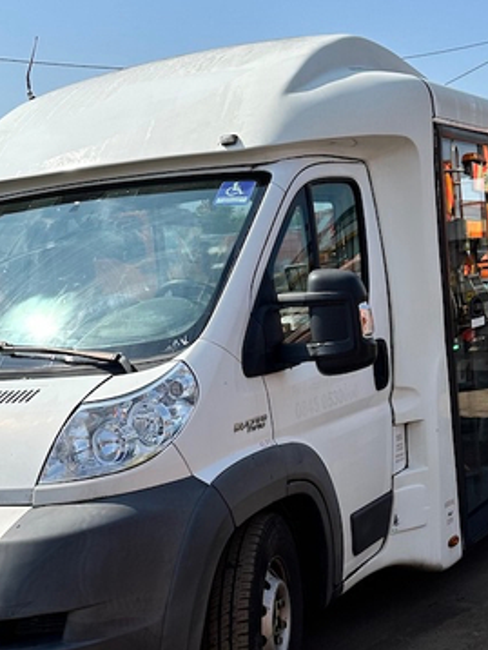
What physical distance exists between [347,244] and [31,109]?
67.1 inches

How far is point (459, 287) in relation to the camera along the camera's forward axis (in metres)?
5.62

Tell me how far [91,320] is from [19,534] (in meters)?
0.98

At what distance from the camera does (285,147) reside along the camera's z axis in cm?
444

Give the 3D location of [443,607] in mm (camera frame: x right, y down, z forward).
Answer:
(1067, 1507, 5684)

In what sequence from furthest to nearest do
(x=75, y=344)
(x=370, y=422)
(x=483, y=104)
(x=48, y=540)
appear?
(x=483, y=104) > (x=370, y=422) > (x=75, y=344) > (x=48, y=540)

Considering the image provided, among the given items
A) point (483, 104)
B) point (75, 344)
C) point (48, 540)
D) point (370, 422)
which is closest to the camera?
point (48, 540)

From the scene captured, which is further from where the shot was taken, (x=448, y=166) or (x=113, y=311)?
(x=448, y=166)

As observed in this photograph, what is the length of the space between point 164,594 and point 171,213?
1583mm

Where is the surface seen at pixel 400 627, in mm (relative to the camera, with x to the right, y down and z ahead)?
(791, 1529, 5388)

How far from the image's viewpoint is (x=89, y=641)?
3.41 m

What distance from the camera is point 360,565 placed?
188 inches

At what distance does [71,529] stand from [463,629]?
2.67 m

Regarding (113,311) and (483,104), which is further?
(483,104)

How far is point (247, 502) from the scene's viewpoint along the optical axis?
3.83 m

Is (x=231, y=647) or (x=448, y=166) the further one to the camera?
(x=448, y=166)

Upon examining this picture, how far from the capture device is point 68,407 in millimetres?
3631

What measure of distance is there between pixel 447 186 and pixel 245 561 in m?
2.51

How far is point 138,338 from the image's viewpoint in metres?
3.93

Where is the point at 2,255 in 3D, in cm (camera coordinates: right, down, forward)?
(-103, -30, 462)

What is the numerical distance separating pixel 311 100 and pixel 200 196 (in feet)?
2.11

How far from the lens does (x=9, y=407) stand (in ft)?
12.2

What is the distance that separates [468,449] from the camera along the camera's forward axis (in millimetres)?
5681
